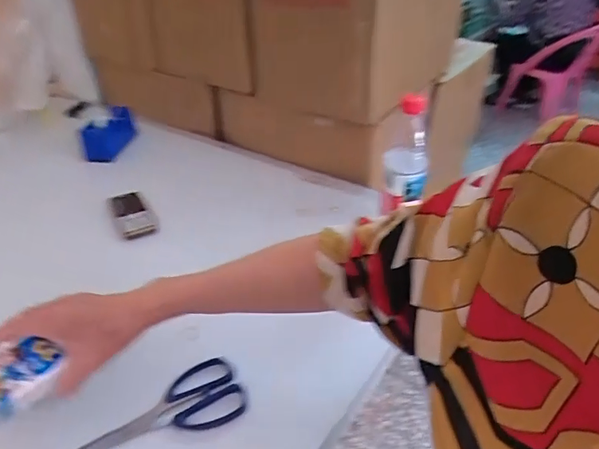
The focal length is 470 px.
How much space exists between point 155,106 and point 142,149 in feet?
0.884

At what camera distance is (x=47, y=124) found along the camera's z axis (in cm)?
124.4

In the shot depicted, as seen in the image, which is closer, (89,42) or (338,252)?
(338,252)

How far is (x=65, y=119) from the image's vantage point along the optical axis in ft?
4.207

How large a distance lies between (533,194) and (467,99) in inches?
53.37

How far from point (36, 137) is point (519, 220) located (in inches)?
43.01

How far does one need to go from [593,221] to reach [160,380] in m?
0.559

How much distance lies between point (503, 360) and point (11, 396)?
0.409 m

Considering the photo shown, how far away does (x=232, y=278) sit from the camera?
1.479 ft

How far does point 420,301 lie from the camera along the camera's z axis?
30.0cm

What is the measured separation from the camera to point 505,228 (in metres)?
0.211

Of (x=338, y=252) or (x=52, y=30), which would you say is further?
(x=52, y=30)

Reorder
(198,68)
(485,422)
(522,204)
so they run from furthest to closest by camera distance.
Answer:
(198,68), (485,422), (522,204)

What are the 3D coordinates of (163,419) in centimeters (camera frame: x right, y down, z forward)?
(-14.3, 20.6, 49.8)

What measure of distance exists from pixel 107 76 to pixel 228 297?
3.418 ft

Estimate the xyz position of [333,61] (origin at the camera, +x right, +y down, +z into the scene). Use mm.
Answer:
(62, -299, 870)

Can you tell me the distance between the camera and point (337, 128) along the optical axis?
1072 millimetres

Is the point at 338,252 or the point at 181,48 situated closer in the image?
the point at 338,252

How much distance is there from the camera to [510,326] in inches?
8.44

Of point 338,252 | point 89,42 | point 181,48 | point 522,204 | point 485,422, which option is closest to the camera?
point 522,204

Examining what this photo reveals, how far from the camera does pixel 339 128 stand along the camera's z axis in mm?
1079

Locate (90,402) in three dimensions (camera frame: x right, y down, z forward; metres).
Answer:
(-0.270, 0.230, 0.611)

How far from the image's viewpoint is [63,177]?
106.4cm
